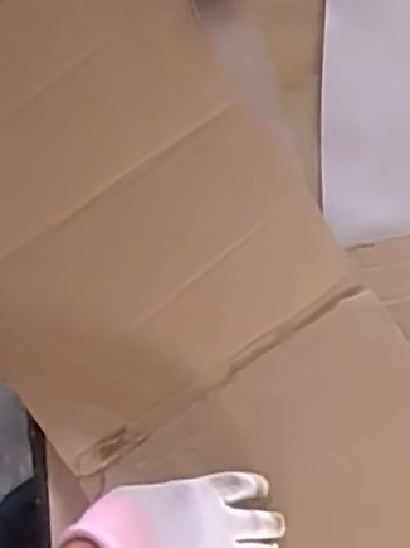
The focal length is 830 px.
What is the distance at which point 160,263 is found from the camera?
673 mm

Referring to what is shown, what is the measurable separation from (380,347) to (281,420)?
10.5 cm

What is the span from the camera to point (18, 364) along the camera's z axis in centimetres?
64.1

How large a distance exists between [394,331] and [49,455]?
0.30m

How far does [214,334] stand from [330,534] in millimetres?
182

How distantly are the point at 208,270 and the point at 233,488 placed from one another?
18.0cm

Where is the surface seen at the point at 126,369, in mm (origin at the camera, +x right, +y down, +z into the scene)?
(-64, 78, 661)

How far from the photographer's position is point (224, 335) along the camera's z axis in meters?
0.68

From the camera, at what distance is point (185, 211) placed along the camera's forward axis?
673 millimetres

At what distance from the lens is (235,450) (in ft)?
2.17

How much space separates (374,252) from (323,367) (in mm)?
114

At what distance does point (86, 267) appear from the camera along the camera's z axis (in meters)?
0.66

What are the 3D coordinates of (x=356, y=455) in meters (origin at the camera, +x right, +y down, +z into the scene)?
(0.122, 0.147, 0.669)

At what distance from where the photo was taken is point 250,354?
26.92 inches

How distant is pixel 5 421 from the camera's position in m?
1.53

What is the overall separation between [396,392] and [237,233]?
0.609 feet

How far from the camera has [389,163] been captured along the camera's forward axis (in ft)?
2.52

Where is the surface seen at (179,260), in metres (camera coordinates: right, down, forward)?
(-0.022, -0.011, 0.676)
